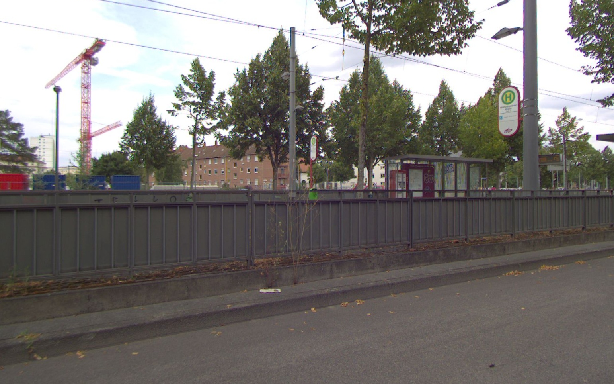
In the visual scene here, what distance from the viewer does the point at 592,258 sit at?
775cm

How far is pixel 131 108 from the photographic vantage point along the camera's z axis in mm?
26614

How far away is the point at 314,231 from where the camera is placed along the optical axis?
563cm

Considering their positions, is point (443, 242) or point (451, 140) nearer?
point (443, 242)

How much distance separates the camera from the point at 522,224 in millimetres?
8306

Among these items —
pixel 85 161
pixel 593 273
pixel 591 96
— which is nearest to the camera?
pixel 593 273

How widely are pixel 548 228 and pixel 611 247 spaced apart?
1.41 m

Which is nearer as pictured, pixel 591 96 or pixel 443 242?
pixel 443 242

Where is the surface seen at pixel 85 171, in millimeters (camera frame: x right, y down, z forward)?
(-19487, -1744, 34111)

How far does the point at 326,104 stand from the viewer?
33.2 m

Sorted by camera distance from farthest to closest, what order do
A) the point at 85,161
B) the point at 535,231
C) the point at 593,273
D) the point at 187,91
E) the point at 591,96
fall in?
the point at 85,161, the point at 187,91, the point at 591,96, the point at 535,231, the point at 593,273

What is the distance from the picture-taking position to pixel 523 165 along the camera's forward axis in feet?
30.0

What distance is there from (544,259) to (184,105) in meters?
13.9

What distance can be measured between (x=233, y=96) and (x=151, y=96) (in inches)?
229

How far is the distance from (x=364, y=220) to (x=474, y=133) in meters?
23.1

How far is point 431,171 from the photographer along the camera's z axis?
2437 cm

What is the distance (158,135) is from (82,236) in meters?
24.8

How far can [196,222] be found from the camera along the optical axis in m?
4.68

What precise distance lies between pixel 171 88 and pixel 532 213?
44.8 ft

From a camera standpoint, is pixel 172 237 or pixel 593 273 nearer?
pixel 172 237

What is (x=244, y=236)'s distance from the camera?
5.04 m

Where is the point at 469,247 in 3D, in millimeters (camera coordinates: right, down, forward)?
(2911, 951, 7109)

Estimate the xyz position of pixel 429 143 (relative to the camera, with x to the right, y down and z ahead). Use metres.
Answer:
(13.36, -5.10, 42.71)
